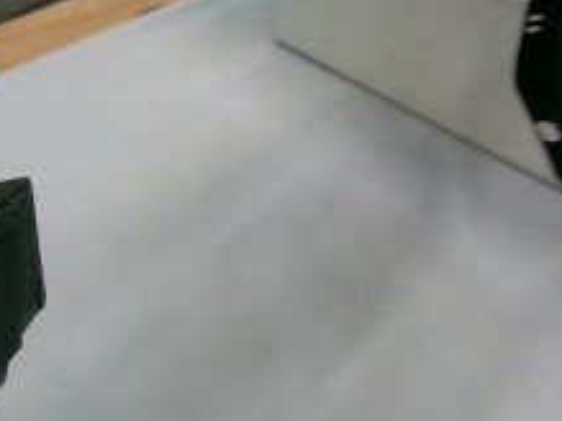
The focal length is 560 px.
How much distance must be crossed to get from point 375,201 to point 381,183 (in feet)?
0.046

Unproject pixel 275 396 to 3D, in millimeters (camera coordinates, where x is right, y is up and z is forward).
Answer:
(-2, -73, 225)

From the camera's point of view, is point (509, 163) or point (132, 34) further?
point (132, 34)

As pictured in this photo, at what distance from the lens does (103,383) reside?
22.4 cm

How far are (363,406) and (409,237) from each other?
0.093 metres

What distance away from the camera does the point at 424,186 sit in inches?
12.12

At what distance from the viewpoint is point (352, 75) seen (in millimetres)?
362

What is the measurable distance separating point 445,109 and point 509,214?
0.235 feet

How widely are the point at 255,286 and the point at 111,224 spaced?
0.080 metres

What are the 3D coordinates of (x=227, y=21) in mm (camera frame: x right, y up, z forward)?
(-41, 142, 413)

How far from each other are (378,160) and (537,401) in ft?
0.479

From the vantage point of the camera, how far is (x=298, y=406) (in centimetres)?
22.3

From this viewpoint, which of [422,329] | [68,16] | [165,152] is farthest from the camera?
[68,16]

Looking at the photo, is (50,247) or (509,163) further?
(509,163)

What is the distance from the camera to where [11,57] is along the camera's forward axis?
1.329 feet

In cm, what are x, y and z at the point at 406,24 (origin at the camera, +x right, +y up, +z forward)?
(7.0, 10.4, 30.9)

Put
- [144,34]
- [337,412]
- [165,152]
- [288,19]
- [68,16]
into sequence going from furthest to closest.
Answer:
[68,16], [144,34], [288,19], [165,152], [337,412]

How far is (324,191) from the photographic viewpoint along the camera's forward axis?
11.84 inches

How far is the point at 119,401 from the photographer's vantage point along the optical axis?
21.9 centimetres

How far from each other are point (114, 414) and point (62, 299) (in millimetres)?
60

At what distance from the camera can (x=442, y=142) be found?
333mm

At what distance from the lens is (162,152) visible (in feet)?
1.031

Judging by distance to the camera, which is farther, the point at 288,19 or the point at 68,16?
the point at 68,16
